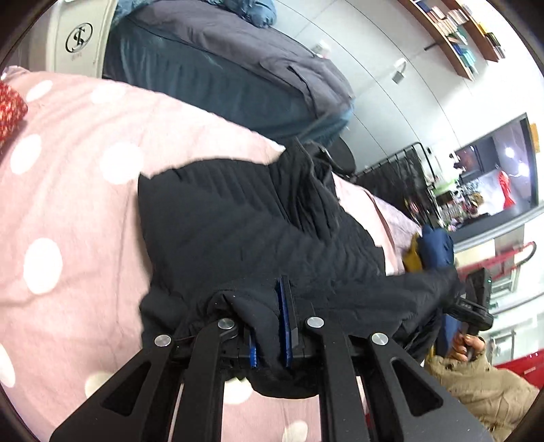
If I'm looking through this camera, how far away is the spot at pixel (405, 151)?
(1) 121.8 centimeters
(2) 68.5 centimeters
(1) 121.8 centimeters
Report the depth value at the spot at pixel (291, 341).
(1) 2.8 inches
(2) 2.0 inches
(1) 2.8 inches
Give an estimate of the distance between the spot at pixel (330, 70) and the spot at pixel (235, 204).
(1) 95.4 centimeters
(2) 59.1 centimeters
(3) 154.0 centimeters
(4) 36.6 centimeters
(1) 95.4 centimeters
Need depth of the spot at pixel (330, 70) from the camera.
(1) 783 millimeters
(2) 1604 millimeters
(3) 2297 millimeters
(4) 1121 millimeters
(1) 783 millimeters
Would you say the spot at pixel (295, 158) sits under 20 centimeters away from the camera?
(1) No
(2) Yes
(1) No
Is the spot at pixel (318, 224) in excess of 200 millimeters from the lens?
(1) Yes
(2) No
(1) Yes
